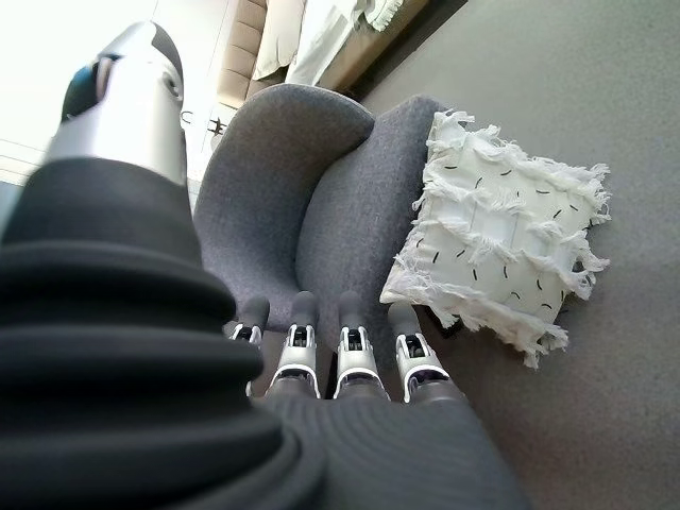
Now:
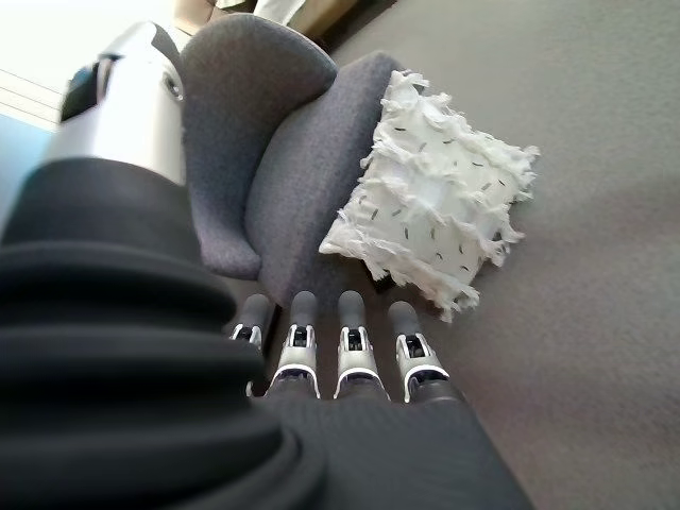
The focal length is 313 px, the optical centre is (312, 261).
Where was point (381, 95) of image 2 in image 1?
[425, 136]
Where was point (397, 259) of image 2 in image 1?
[468, 303]
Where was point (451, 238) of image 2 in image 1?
[526, 274]
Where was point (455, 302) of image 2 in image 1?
[539, 344]
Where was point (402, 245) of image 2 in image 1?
[471, 288]
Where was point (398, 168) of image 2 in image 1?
[455, 207]
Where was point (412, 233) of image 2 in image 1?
[482, 273]
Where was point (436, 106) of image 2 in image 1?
[486, 140]
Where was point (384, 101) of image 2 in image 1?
[429, 142]
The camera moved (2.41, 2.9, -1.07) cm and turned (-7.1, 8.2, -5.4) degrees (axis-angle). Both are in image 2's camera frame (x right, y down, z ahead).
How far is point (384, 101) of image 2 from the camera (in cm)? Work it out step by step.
Same point in image 1: (429, 142)
Lens distortion: small
Without the rotation = (429, 142) rotated by (7.1, -8.2, 5.4) degrees = (397, 112)
Disparity in x = 397 - 384 = 13 px
Pixels from centre = 397 - 312 = 85 px
Depth = (focal length * move right - pixels from centre * move ahead) / disparity = (313 * 2.41 - 85 * (-1.07)) / 13 = (754.33 - (-90.95)) / 13 = 845.28 / 13 = 65.0 cm
